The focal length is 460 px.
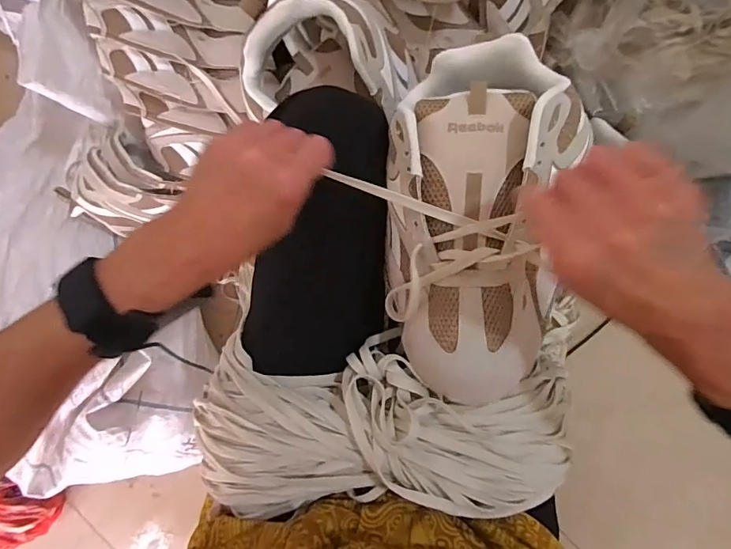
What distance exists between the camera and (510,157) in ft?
1.037

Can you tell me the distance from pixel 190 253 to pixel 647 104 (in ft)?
1.881

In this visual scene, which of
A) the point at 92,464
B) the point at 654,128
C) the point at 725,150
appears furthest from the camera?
the point at 92,464

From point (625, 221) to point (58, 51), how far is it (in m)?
0.622

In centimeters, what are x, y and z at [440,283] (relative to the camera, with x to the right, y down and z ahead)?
(5.5, 0.7, 33.5)

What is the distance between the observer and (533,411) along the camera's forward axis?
13.69 inches

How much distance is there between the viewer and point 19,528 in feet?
2.387

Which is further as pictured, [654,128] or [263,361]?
[654,128]

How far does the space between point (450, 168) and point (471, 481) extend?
0.739 ft

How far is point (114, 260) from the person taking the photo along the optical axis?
0.256 metres

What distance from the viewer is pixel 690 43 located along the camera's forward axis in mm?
545

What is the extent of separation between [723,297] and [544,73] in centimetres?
19.2

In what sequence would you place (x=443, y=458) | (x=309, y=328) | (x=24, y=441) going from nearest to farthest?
1. (x=24, y=441)
2. (x=443, y=458)
3. (x=309, y=328)

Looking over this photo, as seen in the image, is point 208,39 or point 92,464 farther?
point 92,464

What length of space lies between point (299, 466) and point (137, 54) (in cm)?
48.5

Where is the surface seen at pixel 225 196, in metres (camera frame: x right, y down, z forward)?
(-0.078, -0.043, 0.255)

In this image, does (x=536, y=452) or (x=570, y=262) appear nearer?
(x=570, y=262)

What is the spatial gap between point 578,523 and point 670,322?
65.4 centimetres

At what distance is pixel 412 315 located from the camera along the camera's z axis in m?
0.350

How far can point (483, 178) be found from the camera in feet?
1.038

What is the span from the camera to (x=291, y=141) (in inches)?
10.78

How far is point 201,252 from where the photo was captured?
25.8 cm

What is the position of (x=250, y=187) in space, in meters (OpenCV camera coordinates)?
(-0.064, -0.048, 0.253)
